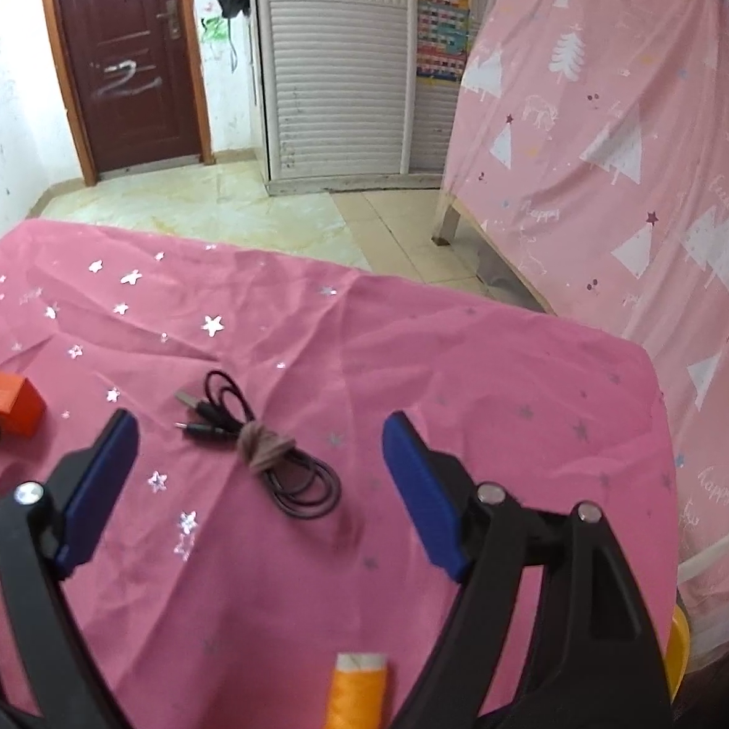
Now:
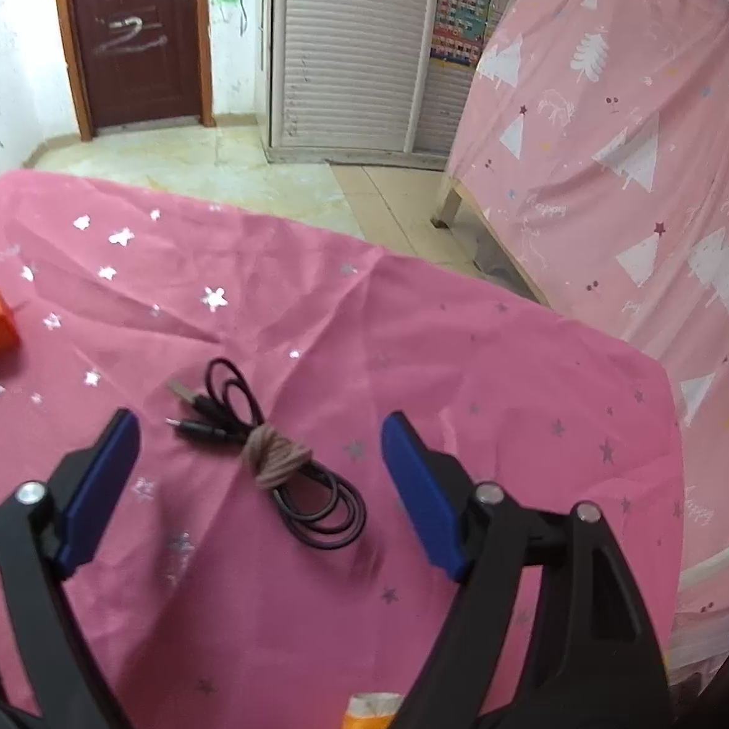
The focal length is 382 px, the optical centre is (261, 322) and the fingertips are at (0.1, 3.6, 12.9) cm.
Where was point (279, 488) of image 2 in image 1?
[268, 472]
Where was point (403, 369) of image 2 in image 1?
[377, 372]
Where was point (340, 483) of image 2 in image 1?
[317, 464]
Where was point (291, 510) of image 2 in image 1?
[278, 488]
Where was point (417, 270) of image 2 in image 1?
[392, 286]
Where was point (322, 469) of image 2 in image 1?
[304, 455]
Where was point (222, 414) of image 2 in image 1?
[219, 415]
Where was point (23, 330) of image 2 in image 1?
[50, 361]
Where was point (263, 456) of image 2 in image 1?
[254, 446]
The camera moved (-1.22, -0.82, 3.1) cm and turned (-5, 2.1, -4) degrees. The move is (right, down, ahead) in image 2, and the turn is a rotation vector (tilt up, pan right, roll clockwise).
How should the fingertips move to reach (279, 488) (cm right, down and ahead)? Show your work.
In image 1: (268, 472)
Lens distortion: small
Without the rotation = (268, 472) rotated by (5, -2.1, 4) degrees = (245, 434)
Parallax in y = 434 - 488 = -54 px
Pixels from centre = 434 - 322 = 112 px
Depth = (focal length * move down - pixels from centre * move ahead) / parallax = (382 * (-0.82) - 112 * 3.1) / (-54) = (-313.24 - 347.2) / (-54) = -660.44 / (-54) = 12.2 cm
Right of the camera: about 0.6 cm
Down from the camera: about 5.7 cm
Offset = (right, down, depth) - fingertips = (0.6, 5.7, 12.2) - (0.1, 3.6, 12.9) = (0.5, 2.1, -0.7) cm
Is that point where the fingertips would close? no
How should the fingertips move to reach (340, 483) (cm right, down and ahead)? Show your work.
In image 1: (317, 464)
Lens distortion: small
Without the rotation = (317, 464) rotated by (5, -2.1, 4) degrees = (293, 430)
Parallax in y = 430 - 483 = -53 px
Pixels from centre = 430 - 322 = 108 px
Depth = (focal length * move down - pixels from centre * move ahead) / parallax = (382 * (-0.82) - 108 * 3.1) / (-53) = (-313.24 - 334.8) / (-53) = -648.04 / (-53) = 12.2 cm
Right of the camera: about 2.7 cm
Down from the camera: about 5.6 cm
Offset = (right, down, depth) - fingertips = (2.7, 5.6, 12.2) - (0.1, 3.6, 12.9) = (2.6, 2.0, -0.7) cm
Is that point where the fingertips would close? maybe
